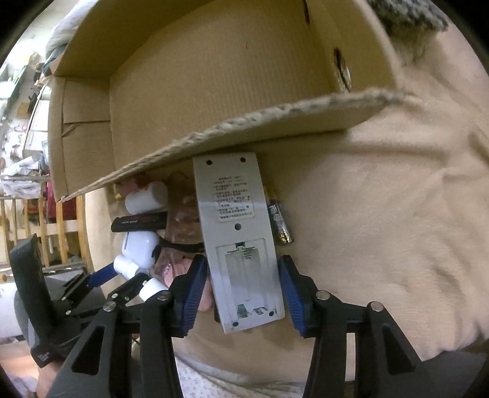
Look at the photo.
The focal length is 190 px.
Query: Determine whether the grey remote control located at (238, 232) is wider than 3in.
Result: no
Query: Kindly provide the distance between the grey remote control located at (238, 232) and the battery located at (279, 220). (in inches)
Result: approximately 0.9in
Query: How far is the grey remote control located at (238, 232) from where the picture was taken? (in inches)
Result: approximately 3.9in
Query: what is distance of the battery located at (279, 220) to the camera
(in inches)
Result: approximately 4.0in
